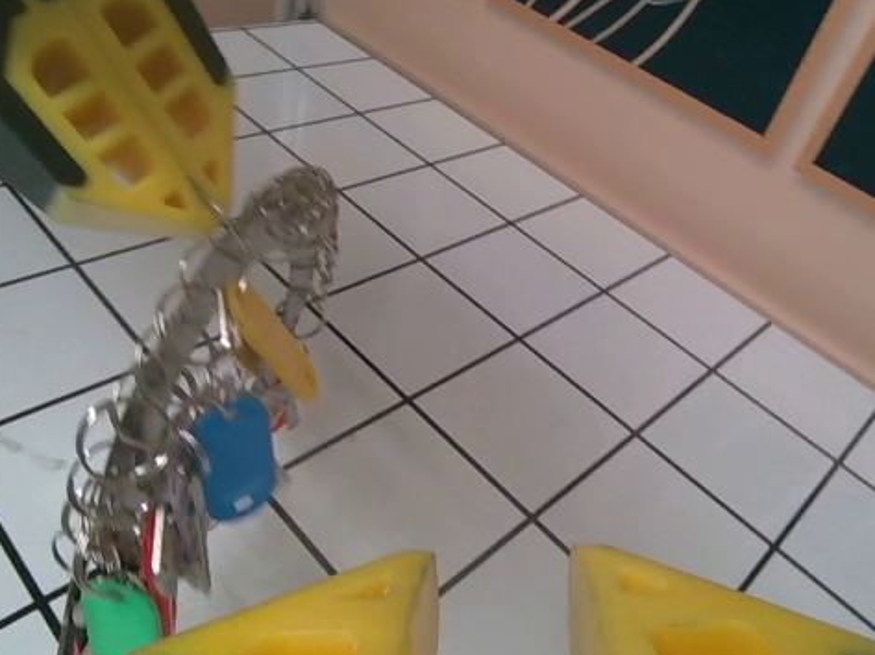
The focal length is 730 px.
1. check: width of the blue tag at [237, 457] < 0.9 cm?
No.
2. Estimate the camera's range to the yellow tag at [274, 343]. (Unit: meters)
0.206 m.
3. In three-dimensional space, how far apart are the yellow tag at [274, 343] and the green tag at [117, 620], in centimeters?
8.5 cm.
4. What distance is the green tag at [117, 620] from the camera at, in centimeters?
19.5 cm.
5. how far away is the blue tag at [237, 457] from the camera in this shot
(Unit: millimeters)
209 mm.
